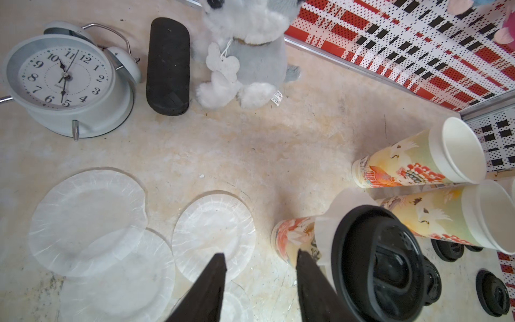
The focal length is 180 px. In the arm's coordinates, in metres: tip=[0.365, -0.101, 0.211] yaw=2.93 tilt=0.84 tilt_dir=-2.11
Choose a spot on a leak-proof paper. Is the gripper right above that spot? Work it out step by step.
Leak-proof paper: at (86, 217)
Going straight down, the gripper lands at: (216, 236)
Gap right in the image ≈ -0.165 m
Gap up in the image ≈ 0.026 m
Image right, in the arm's axes = (cos(yaw), sin(yaw)) = (cos(2.93), sin(2.93)) = (-0.978, 0.210)
Image up, in the arm's axes = (-sin(yaw), cos(yaw)) = (-0.210, -0.978)
Move = gap right * image right + gap up * image up = -0.165 * (-0.978, 0.210) + 0.026 * (-0.210, -0.978) = (0.156, -0.060) m
Target = tip + move = (0.365, -0.101) + (0.156, -0.060) = (0.521, -0.161) m
Length of the move = sqrt(0.156^2 + (-0.060)^2) = 0.167 m
Lined up (within 0.02 m)? 0.167 >= 0.02, so no
